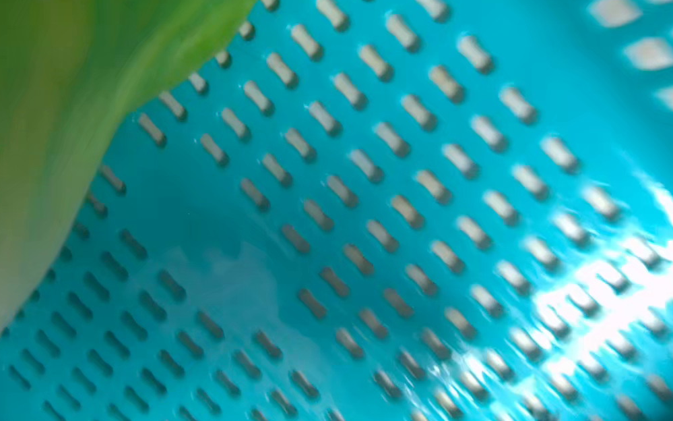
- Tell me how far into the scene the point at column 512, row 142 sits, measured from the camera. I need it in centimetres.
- About 10.7 cm
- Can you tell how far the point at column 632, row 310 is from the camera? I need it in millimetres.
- About 111 mm
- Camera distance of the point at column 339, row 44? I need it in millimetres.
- About 108 mm
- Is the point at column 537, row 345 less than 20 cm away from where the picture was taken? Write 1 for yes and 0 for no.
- 1
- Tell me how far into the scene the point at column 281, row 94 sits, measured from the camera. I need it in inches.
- About 4.5 in
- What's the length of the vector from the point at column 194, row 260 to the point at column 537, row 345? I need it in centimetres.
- About 9.6 cm
